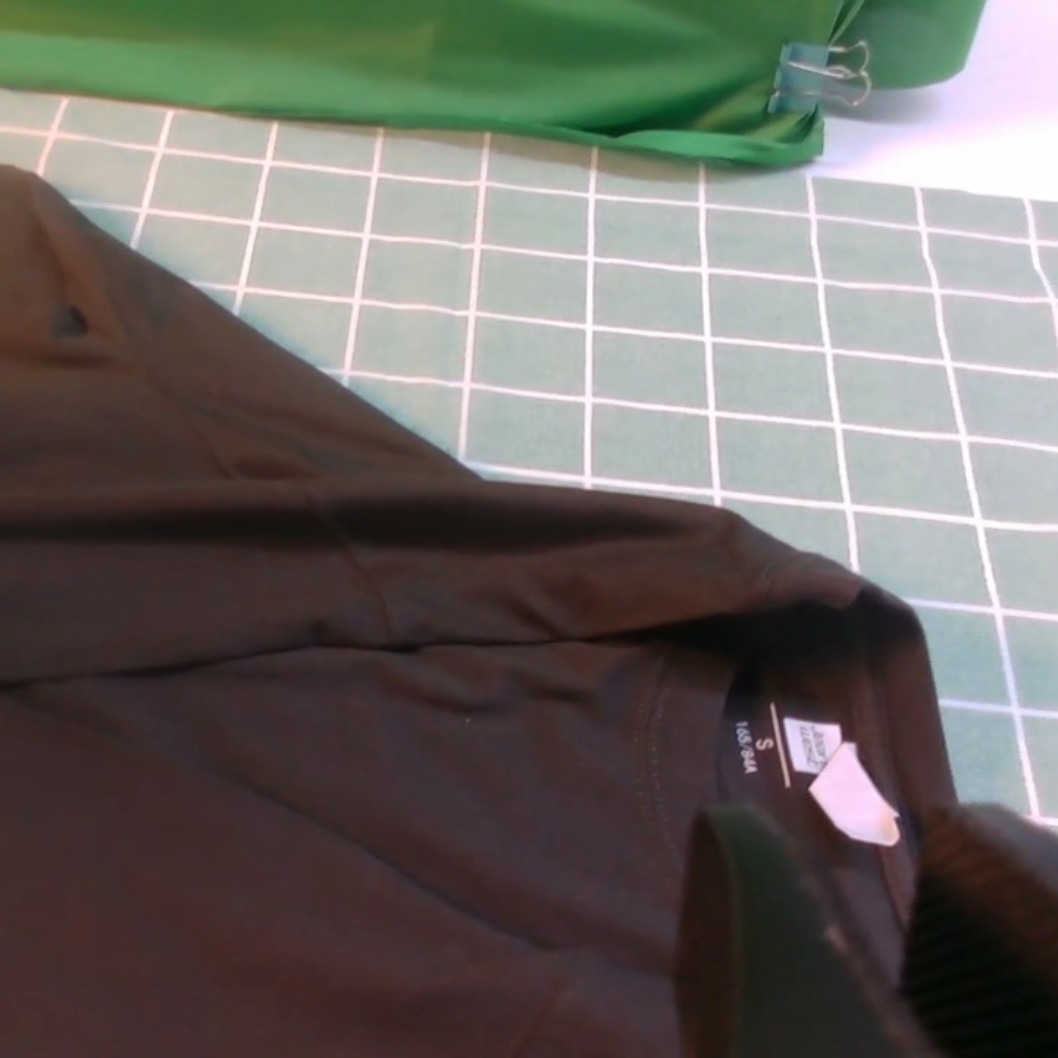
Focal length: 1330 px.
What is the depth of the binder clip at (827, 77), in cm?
59.4
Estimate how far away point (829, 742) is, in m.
0.43
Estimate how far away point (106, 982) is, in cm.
38.5
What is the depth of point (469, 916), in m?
0.40
